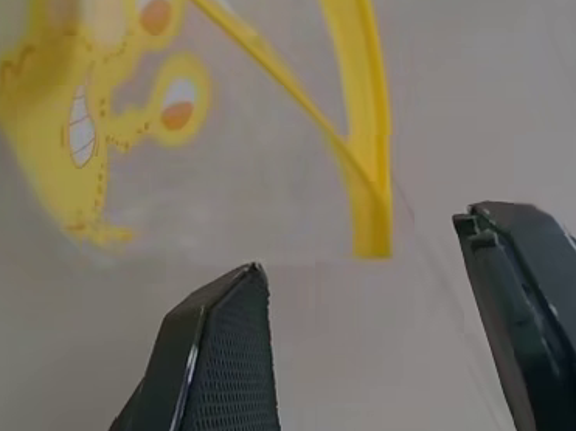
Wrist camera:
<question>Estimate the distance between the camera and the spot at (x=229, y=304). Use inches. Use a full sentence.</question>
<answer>Measured from the camera, the spot at (x=229, y=304) is 3.5 in away.</answer>
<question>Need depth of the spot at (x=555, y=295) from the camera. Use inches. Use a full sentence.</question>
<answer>The estimated depth of the spot at (x=555, y=295) from the camera is 2.5 in.</answer>
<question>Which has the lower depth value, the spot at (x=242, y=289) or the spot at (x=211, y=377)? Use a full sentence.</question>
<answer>Out of the spot at (x=242, y=289) and the spot at (x=211, y=377), closest to the camera is the spot at (x=211, y=377).</answer>
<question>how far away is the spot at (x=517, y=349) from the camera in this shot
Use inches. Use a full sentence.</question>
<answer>From where the picture was taken, the spot at (x=517, y=349) is about 2.5 in away.</answer>
